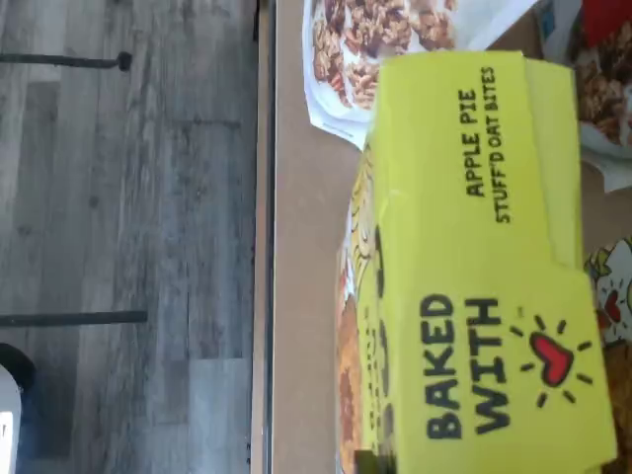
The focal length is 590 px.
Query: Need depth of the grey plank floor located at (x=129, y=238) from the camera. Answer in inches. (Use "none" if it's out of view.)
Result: Around 39.7 inches.
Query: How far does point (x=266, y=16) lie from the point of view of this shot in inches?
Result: Looks like 42.2 inches.
